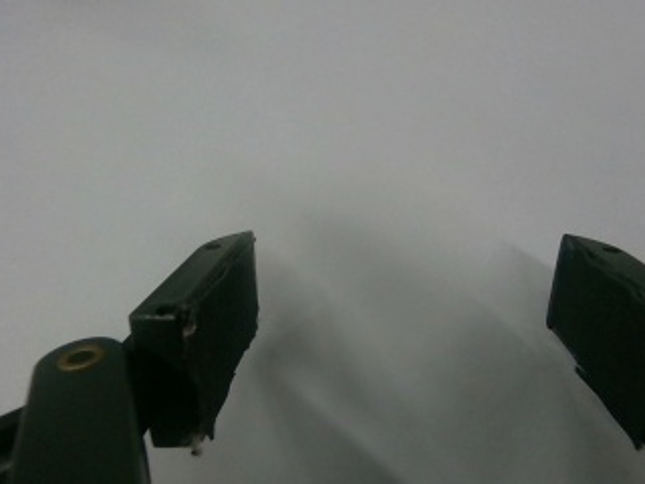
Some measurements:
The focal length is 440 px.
Say how far the surface at (240, 436) is from the surface at (3, 273). (in centimetres) Tell me briefly.
Straight line: 9.9 cm.
Distance from the surface at (402, 226) to the surface at (446, 99), in centimetres? Tell me briefly.
Looks like 6.3 cm.
What's the 3D distance the surface at (587, 134) to the surface at (450, 303), in centimetres? Answer in a sentence.
It comes to 9.2 cm.
